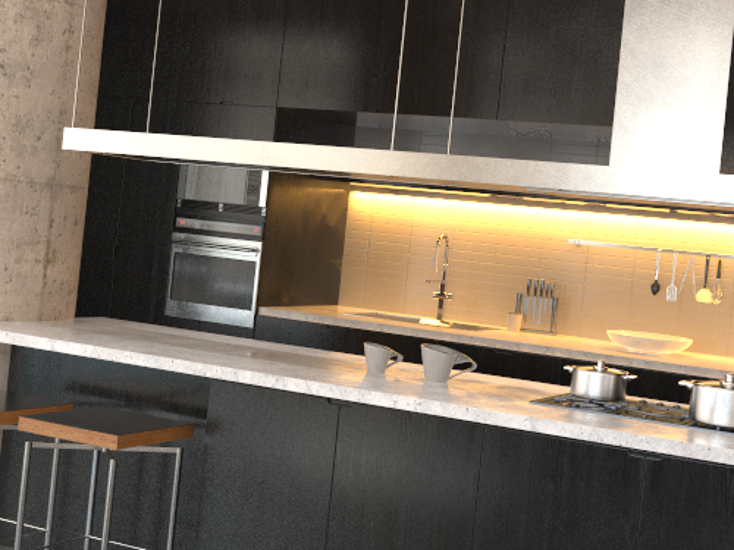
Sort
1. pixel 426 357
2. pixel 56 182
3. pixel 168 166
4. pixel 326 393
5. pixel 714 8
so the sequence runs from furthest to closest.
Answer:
1. pixel 168 166
2. pixel 56 182
3. pixel 426 357
4. pixel 326 393
5. pixel 714 8

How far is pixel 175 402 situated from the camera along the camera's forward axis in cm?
527

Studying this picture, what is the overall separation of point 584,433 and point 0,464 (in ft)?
9.08

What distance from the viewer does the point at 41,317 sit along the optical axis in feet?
19.0

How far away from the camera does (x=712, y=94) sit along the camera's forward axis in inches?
166

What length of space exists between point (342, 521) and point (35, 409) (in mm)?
1315

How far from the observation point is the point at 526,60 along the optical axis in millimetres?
7157

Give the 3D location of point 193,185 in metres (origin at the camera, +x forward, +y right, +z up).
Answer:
(8.20, -1.09, 0.56)

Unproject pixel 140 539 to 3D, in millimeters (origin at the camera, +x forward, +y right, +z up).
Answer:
(5343, -910, -1061)

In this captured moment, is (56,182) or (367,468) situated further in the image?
(56,182)

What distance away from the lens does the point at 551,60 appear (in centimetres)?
709

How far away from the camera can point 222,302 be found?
8083 millimetres

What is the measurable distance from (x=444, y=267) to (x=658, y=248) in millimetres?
1368

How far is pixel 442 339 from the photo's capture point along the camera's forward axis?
24.3 ft

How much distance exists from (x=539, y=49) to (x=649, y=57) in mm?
2845

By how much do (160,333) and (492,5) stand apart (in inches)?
111

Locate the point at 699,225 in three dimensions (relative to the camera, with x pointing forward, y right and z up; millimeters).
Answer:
(7702, 1990, 298)

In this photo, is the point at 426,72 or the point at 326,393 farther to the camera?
the point at 426,72

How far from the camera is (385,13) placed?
7573 mm

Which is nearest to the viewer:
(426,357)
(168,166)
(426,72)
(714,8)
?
(714,8)

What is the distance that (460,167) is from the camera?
15.0 ft

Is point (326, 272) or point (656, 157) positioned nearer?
point (656, 157)

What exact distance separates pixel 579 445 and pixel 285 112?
4.34 m
